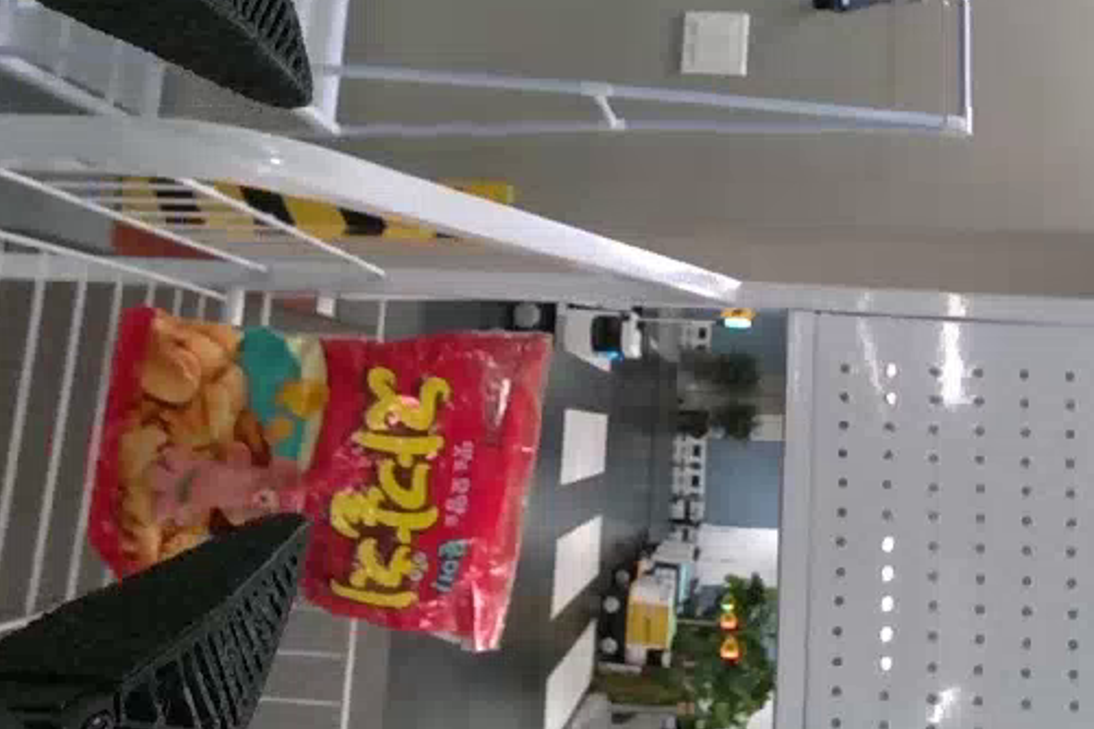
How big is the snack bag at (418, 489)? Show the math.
Physical size ≈ 15.5 cm
Endpoints: (400, 628), (440, 334)
Size in pixels = √((440 - 400)² + (628 - 334)²) = 297 px
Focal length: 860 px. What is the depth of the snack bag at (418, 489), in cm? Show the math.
Distance = focal length · physical size / size in pixels = 860 · 15.5 / 297 = 44.9 cm
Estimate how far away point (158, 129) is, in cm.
27.1
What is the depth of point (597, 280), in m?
0.507
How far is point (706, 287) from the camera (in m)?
0.473
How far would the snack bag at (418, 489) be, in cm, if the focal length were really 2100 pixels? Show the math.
Distance = focal length · physical size / size in pixels = 2100 · 15.5 / 297 = 109.6 cm
